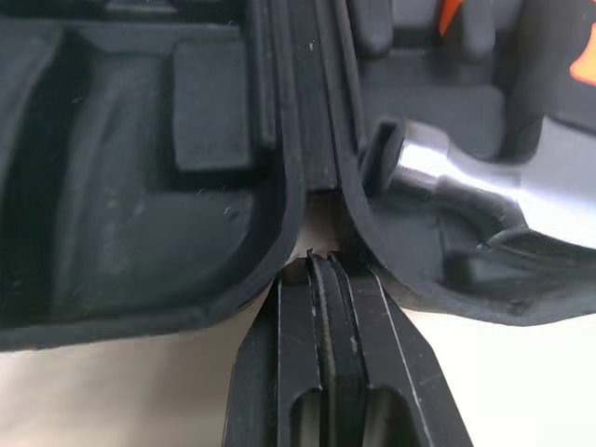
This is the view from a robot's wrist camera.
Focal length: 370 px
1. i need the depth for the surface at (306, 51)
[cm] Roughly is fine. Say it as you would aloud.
Ten centimetres.
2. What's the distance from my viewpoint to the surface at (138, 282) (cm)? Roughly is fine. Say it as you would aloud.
Ten centimetres.
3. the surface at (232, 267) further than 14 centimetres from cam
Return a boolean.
False
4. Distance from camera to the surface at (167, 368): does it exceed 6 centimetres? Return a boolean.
True
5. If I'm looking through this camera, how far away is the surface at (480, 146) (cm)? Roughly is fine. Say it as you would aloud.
Eleven centimetres.
